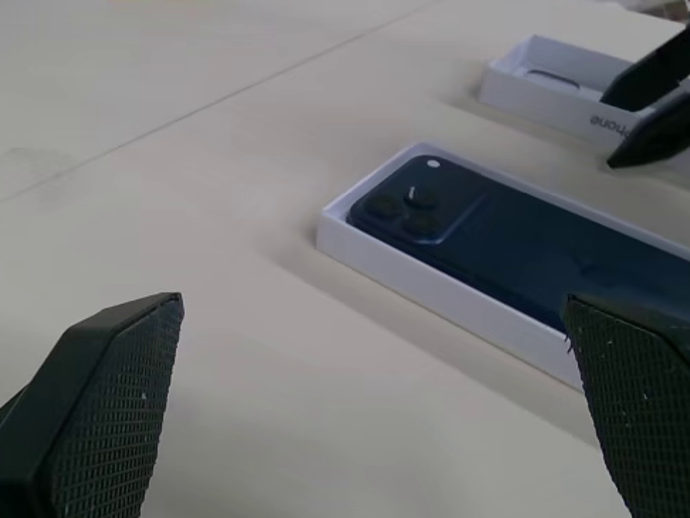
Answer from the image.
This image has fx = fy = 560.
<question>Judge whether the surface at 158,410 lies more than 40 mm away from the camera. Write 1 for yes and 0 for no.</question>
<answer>1</answer>
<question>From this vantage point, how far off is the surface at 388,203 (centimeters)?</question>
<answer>24.2 cm</answer>
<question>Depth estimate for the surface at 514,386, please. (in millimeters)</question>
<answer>202 mm</answer>
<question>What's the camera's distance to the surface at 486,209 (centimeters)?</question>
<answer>25.0 cm</answer>
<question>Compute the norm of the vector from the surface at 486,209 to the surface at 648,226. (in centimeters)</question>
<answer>10.1 cm</answer>
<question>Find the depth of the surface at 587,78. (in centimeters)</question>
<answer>40.9 cm</answer>
